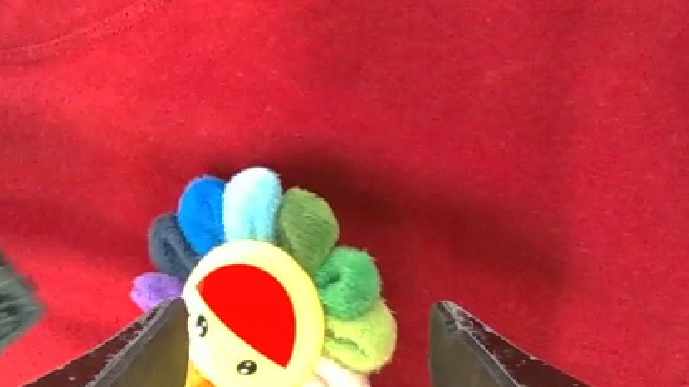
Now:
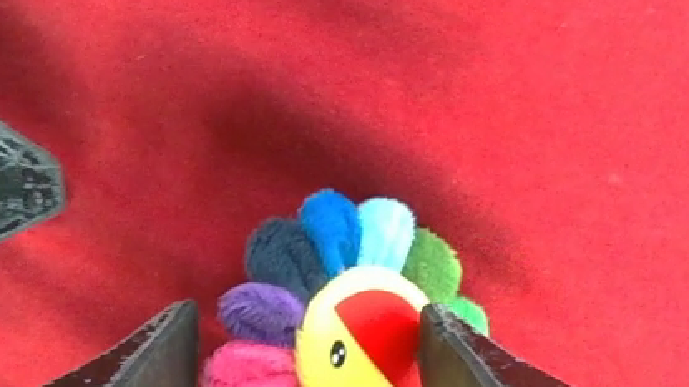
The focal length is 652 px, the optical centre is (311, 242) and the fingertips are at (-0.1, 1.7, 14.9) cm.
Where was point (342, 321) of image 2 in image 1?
[202, 297]
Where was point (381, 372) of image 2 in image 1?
[241, 339]
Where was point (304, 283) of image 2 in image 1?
[183, 266]
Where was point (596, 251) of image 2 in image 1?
[487, 158]
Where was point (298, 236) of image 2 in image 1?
[169, 229]
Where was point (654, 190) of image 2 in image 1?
[541, 71]
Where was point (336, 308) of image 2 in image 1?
[197, 287]
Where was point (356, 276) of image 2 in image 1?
[215, 255]
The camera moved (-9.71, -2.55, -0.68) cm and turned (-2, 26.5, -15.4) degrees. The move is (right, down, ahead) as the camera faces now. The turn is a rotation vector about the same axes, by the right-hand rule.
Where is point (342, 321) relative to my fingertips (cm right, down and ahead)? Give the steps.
In image 1: (202, 297)
Lens distortion: small
Corrected for the turn = (202, 297) rotated by (2, -26.5, 15.4) degrees = (-169, 199)
Shift in x = -169 − 342 = -511 px
Pixels from centre = -169 − 311 = -480 px
Depth = (focal length × move right − pixels from centre × move ahead) / shift = (652 × (-9.71) − (-480) × (-0.68)) / (-511) = (-6330.92 − 326.4) / (-511) = -6657.32 / (-511) = 13.0 cm
Right of the camera = (x − centre x) × depth / focal length = (342 − 311) × 13.0 / 652 = 0.6 cm
Down from the camera = (y − centre y) × depth / focal length = (321 − 242) × 13.0 / 652 = 1.6 cm
From the fingertips = (right, down, depth) − fingertips = (0.6, 1.6, 13.0) − (-0.1, 1.7, 14.9) = (0.7, -0.1, -1.9) cm
Between the fingers? maybe
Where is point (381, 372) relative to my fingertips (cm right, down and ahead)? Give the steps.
In image 1: (241, 339)
Lens distortion: small
Corrected for the turn = (241, 339) rotated by (2, -26.5, 15.4) degrees = (-128, 260)
Shift in x = -128 − 381 = -509 px
Pixels from centre = -128 − 311 = -439 px
Depth = (focal length × move right − pixels from centre × move ahead) / shift = (652 × (-9.71) − (-439) × (-0.68)) / (-509) = (-6330.92 − 298.52) / (-509) = -6629.44 / (-509) = 13.0 cm
Right of the camera = (x − centre x) × depth / focal length = (381 − 311) × 13.0 / 652 = 1.4 cm
Down from the camera = (y − centre y) × depth / focal length = (372 − 242) × 13.0 / 652 = 2.6 cm
From the fingertips = (right, down, depth) − fingertips = (1.4, 2.6, 13.0) − (-0.1, 1.7, 14.9) = (1.5, 0.9, -1.9) cm
Between the fingers? yes
